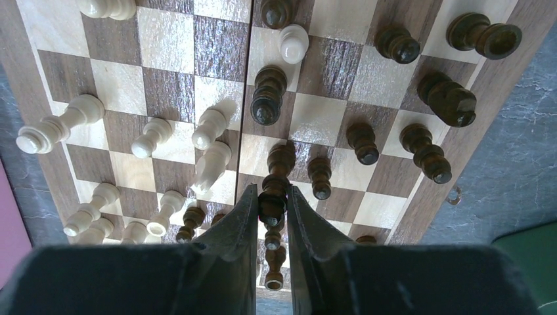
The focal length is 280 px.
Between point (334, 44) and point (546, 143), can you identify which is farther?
point (546, 143)

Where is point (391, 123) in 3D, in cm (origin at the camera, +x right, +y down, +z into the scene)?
(6.7, -2.1, 16.6)

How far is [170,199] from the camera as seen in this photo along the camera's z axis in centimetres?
19.9

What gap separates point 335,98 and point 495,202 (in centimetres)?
16.8

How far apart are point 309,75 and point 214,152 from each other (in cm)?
7.1

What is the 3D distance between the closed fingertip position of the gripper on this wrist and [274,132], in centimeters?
4.1

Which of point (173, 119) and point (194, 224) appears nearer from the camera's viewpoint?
point (173, 119)

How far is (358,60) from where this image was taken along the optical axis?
14.8 centimetres

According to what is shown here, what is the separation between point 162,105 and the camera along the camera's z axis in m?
0.169

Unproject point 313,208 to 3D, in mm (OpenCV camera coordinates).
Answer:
(26, 36, 204)

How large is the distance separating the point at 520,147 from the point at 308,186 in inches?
5.93

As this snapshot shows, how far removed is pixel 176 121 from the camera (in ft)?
0.571

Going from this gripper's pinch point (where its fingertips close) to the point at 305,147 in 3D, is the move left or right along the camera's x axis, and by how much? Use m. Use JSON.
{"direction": "right", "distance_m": 0.019}

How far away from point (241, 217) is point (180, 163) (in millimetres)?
108

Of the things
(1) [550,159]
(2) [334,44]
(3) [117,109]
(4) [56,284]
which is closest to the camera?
(4) [56,284]

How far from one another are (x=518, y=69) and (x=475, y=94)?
2.1 cm

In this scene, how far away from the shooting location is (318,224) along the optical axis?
92 millimetres

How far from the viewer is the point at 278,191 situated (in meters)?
0.140

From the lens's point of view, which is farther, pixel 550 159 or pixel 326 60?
pixel 550 159

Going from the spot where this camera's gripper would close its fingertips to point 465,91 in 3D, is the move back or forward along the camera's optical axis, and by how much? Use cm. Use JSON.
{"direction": "back", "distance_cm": 2.6}

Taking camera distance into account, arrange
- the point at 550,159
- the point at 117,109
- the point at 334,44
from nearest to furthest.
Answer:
the point at 334,44
the point at 117,109
the point at 550,159

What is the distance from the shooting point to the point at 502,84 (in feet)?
0.492

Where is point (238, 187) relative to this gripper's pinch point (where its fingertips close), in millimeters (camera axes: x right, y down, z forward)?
(-25, 3, 49)

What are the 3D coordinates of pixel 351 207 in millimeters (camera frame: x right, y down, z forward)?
(53, 35, 202)

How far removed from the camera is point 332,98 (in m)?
0.160

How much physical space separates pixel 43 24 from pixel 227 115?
0.107 meters

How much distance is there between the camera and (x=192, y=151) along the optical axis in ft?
0.607
